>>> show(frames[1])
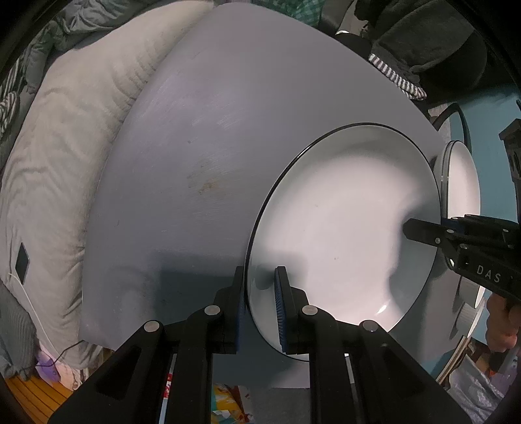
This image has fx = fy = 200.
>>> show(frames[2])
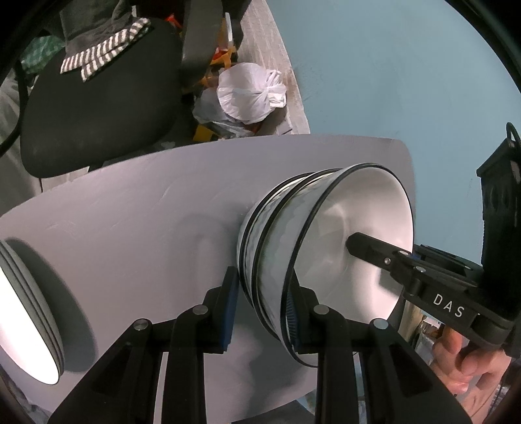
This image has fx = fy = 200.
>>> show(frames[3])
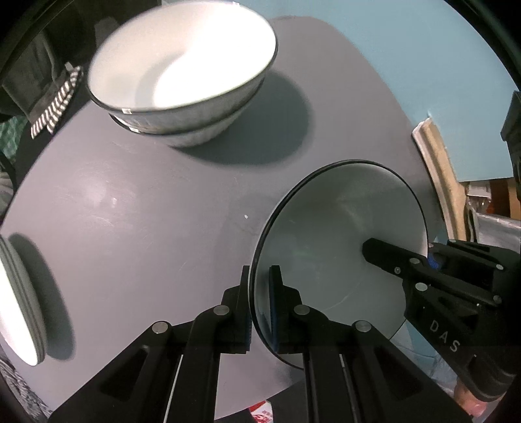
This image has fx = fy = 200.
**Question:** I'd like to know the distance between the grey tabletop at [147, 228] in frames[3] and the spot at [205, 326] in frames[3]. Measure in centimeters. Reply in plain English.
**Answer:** I'd say 10.6 cm.

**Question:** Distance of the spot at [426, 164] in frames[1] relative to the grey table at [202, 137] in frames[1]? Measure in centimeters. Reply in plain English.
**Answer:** That's roughly 17.2 cm.

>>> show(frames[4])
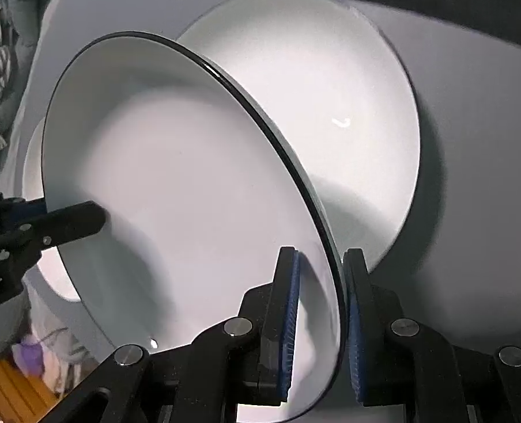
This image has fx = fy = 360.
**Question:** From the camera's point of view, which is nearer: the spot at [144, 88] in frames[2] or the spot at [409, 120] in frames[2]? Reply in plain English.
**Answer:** The spot at [409, 120] in frames[2] is nearer.

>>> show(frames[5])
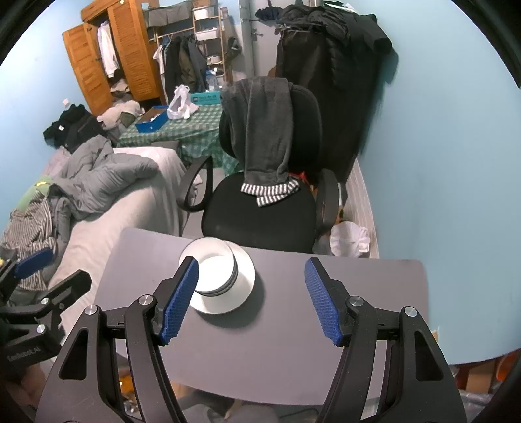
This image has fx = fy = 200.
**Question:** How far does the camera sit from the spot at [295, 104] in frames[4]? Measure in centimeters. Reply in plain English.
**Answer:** 18.3 cm or so.

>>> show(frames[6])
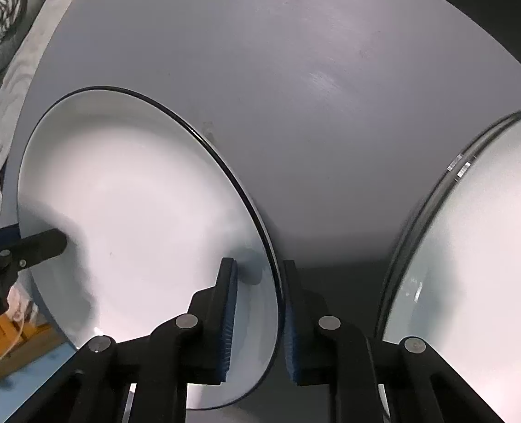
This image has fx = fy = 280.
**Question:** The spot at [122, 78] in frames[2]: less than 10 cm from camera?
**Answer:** no

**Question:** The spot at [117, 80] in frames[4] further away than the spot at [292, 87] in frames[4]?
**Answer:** no

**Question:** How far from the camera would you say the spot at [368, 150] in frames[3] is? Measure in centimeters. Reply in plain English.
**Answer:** Its depth is about 18.0 cm.

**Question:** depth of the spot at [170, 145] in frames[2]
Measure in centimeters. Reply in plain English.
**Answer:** The depth is 69.1 cm.

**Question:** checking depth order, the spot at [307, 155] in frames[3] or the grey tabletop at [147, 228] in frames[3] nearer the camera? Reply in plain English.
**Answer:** The closer one is the grey tabletop at [147, 228] in frames[3].

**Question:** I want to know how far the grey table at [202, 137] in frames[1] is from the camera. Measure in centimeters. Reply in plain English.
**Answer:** Somewhere near 13.0 cm.

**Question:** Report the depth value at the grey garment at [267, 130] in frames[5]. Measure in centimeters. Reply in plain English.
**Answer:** Maybe 78.6 cm.

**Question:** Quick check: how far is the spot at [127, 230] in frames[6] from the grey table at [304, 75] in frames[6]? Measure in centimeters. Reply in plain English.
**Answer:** roughly 11.9 cm

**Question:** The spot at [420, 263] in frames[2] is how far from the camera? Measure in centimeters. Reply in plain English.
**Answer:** 8.5 cm from the camera.

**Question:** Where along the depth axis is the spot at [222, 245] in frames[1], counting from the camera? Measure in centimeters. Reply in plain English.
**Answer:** Looks like 14.1 cm.

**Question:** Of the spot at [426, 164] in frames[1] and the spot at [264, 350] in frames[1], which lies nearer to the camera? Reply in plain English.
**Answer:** The spot at [426, 164] in frames[1], by the look of it.

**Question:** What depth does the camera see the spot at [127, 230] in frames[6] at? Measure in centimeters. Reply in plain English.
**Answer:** Close to 14.0 cm.

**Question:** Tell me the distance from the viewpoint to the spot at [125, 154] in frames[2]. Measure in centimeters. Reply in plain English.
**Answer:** 33.3 cm.

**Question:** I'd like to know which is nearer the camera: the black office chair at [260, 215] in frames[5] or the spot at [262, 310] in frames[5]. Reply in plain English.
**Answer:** the spot at [262, 310] in frames[5]

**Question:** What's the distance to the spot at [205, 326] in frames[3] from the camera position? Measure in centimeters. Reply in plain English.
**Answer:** Its depth is about 6.7 cm.

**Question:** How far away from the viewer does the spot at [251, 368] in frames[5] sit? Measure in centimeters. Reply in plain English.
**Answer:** 33.8 cm.

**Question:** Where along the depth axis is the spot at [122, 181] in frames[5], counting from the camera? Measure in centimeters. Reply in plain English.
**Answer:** Roughly 91.0 cm from the viewpoint.

